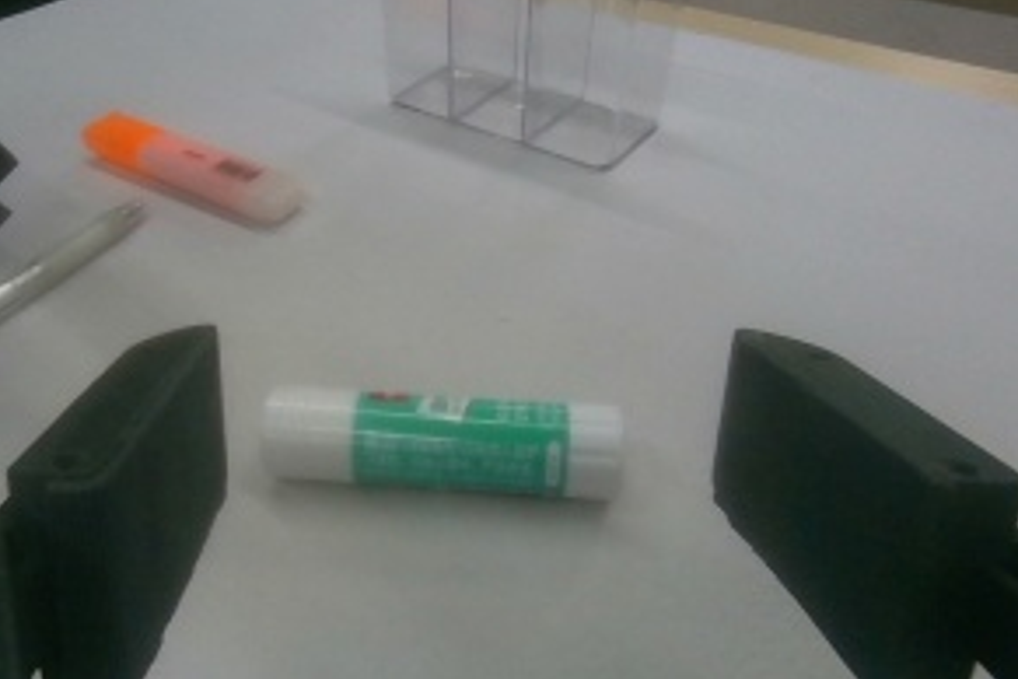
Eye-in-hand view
Splitting the picture with one vertical line so the glue stick @ (449,442) and the highlighter @ (246,190) land on different sides, which side gets the glue stick @ (449,442): left or right?
right
If a push sent the highlighter @ (246,190) sliding toward the glue stick @ (449,442), which direction would it head from the camera's viewpoint, right or left?
right
Consider two claims. First: the glue stick @ (449,442) is farther from the lens than the highlighter @ (246,190). Second: the highlighter @ (246,190) is farther from the lens than the glue stick @ (449,442). Which one is correct, the first claim or the second claim?
the second claim
